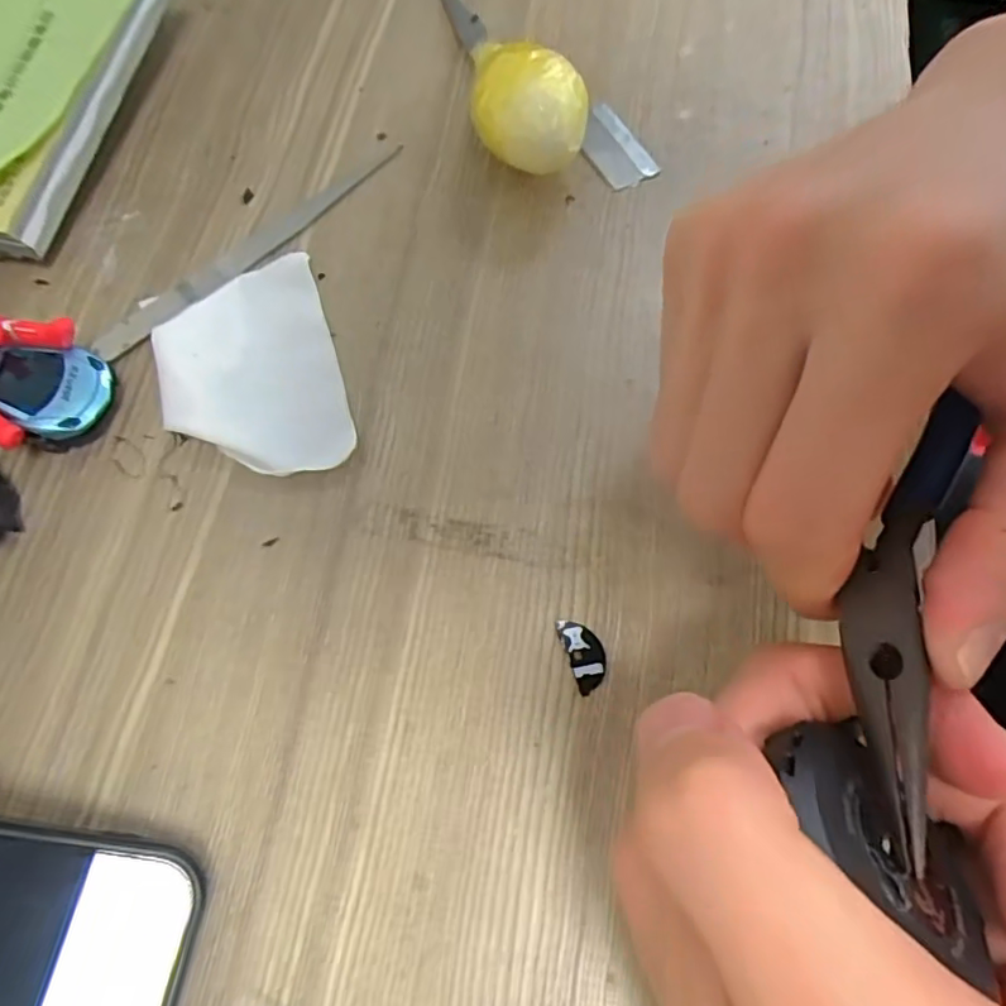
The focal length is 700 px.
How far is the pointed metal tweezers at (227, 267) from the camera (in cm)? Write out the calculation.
Opposite edges: (95, 353), (402, 148)
True span parallel to the image plane: about 12.6 cm
Span in pixels = sqrt((402 - 95)^2 + (353 - 148)^2) = 369 px
Distance from the camera = focal length * true span / span in pixels = 700 * 12.6 / 369 = 23.9 cm
